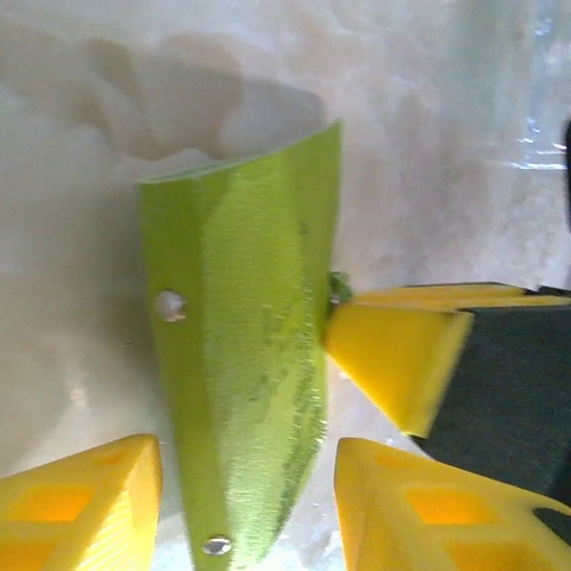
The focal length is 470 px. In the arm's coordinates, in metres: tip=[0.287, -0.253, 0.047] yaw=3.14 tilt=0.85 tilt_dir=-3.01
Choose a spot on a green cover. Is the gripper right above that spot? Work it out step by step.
Green cover: pixel (237, 232)
Spot straight below the gripper: (209, 436)
Error right in the image ≈ 0.009 m
Error up in the image ≈ 0.043 m
Image right, in the arm's axes = (cos(yaw), sin(yaw)) = (cos(3.14), sin(3.14)) = (-1.000, 0.002)
Image up, in the arm's axes = (-sin(yaw), cos(yaw)) = (-0.002, -1.000)
Move = error right × image right + error up × image up = 0.009 × (-1.000, 0.002) + 0.043 × (-0.002, -1.000) = (-0.009, -0.043) m
New position = tip + move = (0.287, -0.253) + (-0.009, -0.043) = (0.278, -0.296) m
Length of the move = √((-0.009)² + (-0.043)²) = 0.044 m
Lined up (within 0.02 m)? 0.044 ≥ 0.02, so no
